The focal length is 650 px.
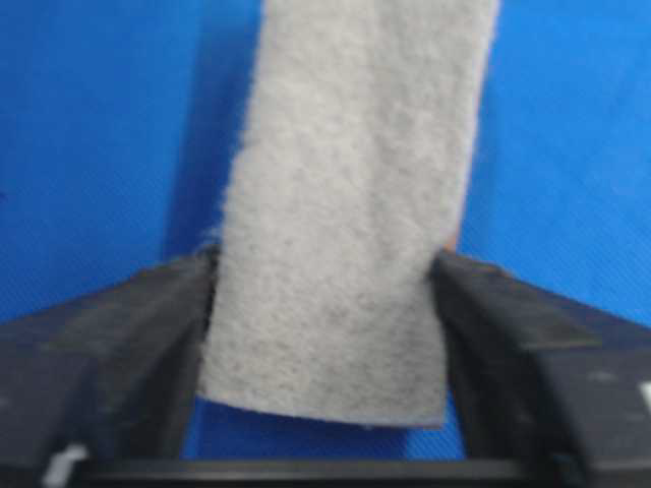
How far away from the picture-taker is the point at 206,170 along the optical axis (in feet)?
0.506

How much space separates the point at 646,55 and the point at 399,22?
0.189 ft

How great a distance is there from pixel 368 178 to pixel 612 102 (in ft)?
0.199

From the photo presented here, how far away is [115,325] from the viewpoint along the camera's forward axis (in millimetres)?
93

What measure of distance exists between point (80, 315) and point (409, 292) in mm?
60

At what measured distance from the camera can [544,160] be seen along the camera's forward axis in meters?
0.145

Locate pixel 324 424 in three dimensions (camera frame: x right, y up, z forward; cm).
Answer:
(0.2, -4.0, 13.9)

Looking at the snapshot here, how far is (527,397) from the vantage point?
0.085 meters

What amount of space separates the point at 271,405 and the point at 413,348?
2.9 centimetres

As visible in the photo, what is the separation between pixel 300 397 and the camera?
0.125m

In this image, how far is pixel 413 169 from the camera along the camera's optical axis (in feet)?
0.419

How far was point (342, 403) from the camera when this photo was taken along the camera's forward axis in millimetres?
124

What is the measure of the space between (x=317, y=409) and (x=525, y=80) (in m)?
0.086

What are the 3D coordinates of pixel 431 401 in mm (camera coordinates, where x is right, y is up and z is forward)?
(22, -31, 122)

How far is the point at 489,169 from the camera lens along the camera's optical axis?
0.147 m

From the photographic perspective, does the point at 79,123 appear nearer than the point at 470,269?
No

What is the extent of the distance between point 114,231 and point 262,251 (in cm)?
5.2

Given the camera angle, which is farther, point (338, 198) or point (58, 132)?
point (58, 132)

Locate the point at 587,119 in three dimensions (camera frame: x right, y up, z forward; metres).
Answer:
(0.061, 0.027, 0.144)

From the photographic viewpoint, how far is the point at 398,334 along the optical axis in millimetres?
123

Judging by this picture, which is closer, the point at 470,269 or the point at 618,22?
the point at 470,269
